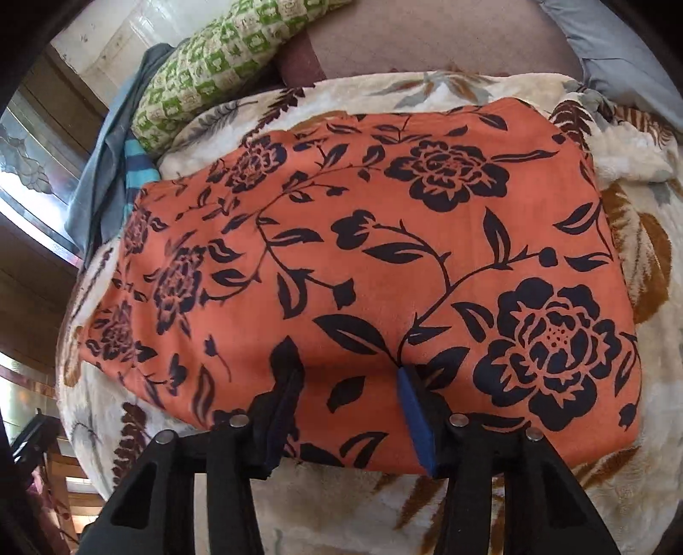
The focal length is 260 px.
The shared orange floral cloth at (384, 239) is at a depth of 5.0 inches.
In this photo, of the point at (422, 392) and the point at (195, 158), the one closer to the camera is the point at (422, 392).
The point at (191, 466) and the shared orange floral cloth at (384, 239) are 5.0 inches apart.
